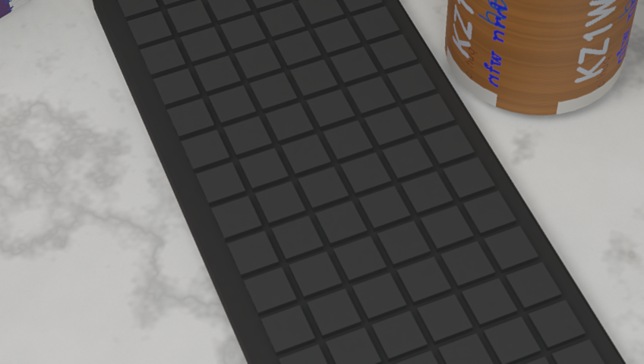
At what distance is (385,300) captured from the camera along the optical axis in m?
0.529

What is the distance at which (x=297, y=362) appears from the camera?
51.3 centimetres

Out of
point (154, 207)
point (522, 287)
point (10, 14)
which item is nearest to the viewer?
point (522, 287)

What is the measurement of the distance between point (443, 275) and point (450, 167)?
2.12 inches

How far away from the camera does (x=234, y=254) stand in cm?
54.3

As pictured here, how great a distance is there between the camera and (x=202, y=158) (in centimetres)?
57.3

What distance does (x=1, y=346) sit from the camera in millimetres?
540

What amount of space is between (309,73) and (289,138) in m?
0.037

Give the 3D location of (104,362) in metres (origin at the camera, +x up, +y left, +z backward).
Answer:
(-0.070, 0.085, -0.535)

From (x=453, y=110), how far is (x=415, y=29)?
50mm

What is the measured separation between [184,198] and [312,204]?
5.3 centimetres

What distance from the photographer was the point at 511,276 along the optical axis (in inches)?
21.03

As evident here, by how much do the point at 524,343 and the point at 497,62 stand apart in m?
0.128

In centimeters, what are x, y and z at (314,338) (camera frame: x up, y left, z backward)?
(-5.9, 0.3, -52.0)

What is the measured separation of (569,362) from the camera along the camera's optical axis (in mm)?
511

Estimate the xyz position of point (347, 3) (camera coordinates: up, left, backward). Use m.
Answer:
(0.082, -0.012, -0.625)

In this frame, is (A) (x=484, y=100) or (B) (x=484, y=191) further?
(A) (x=484, y=100)

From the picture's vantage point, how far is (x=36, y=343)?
54.0 cm

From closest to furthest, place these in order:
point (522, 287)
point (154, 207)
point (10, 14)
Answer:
point (522, 287), point (154, 207), point (10, 14)

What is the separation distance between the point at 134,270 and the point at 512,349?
0.157 metres

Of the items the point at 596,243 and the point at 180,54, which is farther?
the point at 180,54

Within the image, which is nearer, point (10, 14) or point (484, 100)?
point (484, 100)

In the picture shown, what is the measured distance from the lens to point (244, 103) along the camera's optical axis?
0.590 metres
